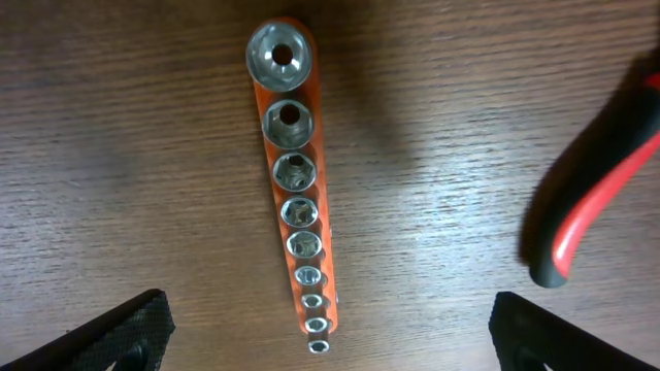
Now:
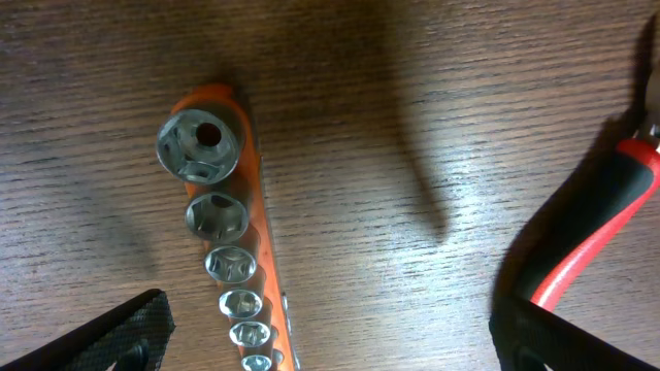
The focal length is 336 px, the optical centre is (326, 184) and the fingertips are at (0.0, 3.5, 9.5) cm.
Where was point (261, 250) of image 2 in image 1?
[317, 169]
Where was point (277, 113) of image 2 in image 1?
[336, 46]
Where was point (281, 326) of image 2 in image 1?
[327, 249]
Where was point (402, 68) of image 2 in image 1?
[446, 5]
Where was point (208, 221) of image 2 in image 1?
[278, 131]
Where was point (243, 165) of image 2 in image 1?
[309, 85]
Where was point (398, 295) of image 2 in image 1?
[432, 230]
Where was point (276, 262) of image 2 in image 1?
[325, 191]
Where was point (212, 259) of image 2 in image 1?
[279, 167]
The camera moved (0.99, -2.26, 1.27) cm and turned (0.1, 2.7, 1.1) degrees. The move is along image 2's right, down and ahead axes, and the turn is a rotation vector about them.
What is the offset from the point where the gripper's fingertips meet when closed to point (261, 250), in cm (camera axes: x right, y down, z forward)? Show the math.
Match in image 1: (317, 169)
Lens distortion: small
Without the rotation = (317, 169) rotated by (-0.1, -2.7, -1.1) degrees = (301, 170)
Disparity in y = 170 − 250 = -80 px
Pixels from centre = 170 − 184 = -14 px
Depth = (focal length × move down − pixels from centre × move ahead) ÷ disparity = (336 × (-2.26) − (-14) × 1.27) ÷ (-80) = (-759.36 − (-17.78)) ÷ (-80) = -741.58 ÷ (-80) = 9.3 cm
Right of the camera = (x − centre x) × depth ÷ focal length = (261 − 326) × 9.3 ÷ 336 = -1.8 cm
Down from the camera = (y − centre y) × depth ÷ focal length = (250 − 184) × 9.3 ÷ 336 = 1.8 cm
From the fingertips = (right, down, depth) − fingertips = (-1.8, 1.8, 9.3) − (0.0, 3.5, 9.5) = (-1.8, -1.7, -0.2) cm
Would closing now pinch that exact spot? maybe
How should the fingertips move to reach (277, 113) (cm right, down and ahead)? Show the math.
Match in image 1: (336, 46)
Lens distortion: small
Without the rotation = (336, 46) rotated by (-0.1, -2.7, -1.1) degrees = (318, 47)
Disparity in y = 47 − 113 = -66 px
Pixels from centre = 47 − 184 = -137 px
Depth = (focal length × move down − pixels from centre × move ahead) ÷ disparity = (336 × (-2.26) − (-137) × 1.27) ÷ (-66) = (-759.36 − (-173.99)) ÷ (-66) = -585.37 ÷ (-66) = 8.9 cm
Right of the camera = (x − centre x) × depth ÷ focal length = (277 − 326) × 8.9 ÷ 336 = -1.3 cm
Down from the camera = (y − centre y) × depth ÷ focal length = (113 − 184) × 8.9 ÷ 336 = -1.9 cm
From the fingertips = (right, down, depth) − fingertips = (-1.3, -1.9, 8.9) − (0.0, 3.5, 9.5) = (-1.3, -5.4, -0.6) cm
Would closing now pinch that exact spot? no
